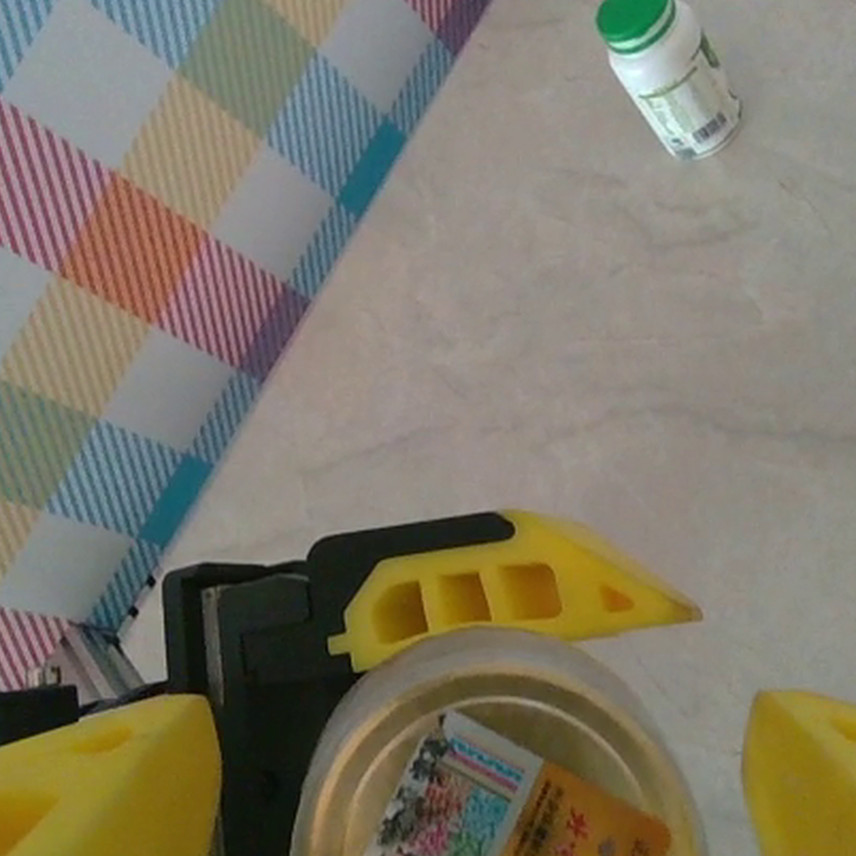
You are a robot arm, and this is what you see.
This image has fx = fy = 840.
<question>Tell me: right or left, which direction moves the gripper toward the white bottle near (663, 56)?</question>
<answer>right</answer>
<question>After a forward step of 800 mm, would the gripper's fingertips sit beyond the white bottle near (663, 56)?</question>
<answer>yep</answer>
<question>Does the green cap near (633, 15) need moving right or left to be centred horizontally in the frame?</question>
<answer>left</answer>
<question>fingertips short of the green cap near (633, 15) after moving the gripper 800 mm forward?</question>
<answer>nope</answer>
